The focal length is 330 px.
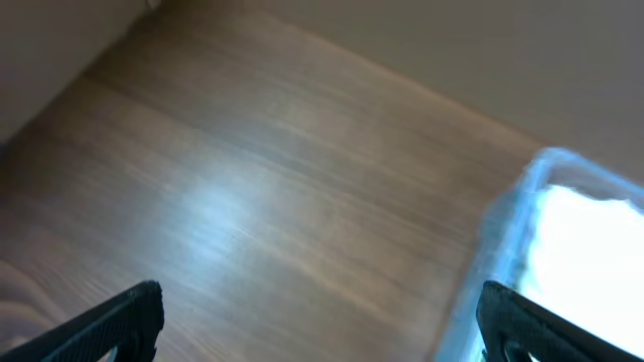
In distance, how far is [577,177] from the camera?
39.3cm

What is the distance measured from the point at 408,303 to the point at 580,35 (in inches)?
15.45

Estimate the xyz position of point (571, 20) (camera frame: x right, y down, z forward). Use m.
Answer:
(0.289, -0.188, 0.377)

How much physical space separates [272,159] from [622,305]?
450 millimetres

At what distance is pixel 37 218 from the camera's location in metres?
0.440

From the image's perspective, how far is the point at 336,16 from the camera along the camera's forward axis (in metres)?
0.545

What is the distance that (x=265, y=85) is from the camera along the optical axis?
21.83 inches

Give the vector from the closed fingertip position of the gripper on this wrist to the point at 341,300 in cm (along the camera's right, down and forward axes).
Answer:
(2.5, 12.2, 33.5)

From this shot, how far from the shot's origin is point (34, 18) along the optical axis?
443mm

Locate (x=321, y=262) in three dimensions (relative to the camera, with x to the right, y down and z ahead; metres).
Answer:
(-0.002, 0.111, 0.447)

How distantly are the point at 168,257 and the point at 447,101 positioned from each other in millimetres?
508

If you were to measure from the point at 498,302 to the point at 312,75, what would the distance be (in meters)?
0.536

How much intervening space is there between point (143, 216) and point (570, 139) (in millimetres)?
659

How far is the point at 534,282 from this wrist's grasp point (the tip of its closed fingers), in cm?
34.3

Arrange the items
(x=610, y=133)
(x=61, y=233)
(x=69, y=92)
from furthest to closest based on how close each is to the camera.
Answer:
(x=69, y=92) → (x=610, y=133) → (x=61, y=233)

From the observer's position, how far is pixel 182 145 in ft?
1.638

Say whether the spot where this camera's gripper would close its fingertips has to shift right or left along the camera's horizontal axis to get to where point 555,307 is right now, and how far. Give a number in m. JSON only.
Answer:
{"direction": "right", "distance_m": 0.237}

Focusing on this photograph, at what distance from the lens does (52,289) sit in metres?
0.408

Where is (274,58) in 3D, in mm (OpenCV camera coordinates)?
(-87, -219, 578)

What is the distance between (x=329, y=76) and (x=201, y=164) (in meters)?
0.263

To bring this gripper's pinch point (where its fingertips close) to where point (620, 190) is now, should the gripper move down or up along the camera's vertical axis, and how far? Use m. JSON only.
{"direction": "up", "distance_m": 0.024}

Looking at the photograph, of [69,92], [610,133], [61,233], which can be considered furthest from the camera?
[69,92]

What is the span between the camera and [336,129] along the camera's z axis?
20.96 inches

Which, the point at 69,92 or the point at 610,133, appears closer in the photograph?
the point at 610,133

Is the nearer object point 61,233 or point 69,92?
point 61,233

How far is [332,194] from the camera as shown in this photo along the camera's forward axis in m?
0.488

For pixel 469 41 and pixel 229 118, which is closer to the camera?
pixel 469 41
